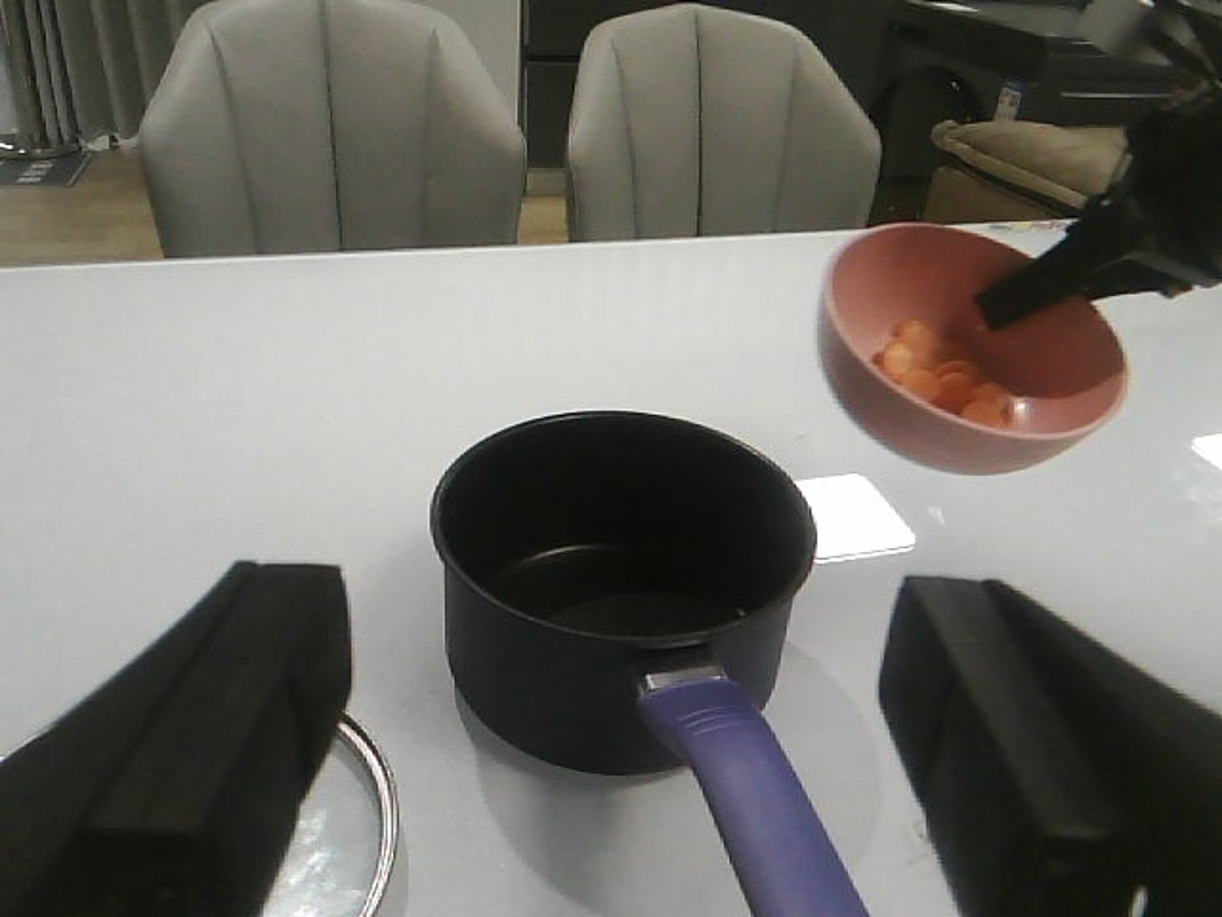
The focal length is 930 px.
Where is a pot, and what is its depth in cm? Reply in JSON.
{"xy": [625, 553], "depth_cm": 51.3}
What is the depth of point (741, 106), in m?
1.381
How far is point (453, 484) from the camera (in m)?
0.431
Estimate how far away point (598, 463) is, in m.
0.491
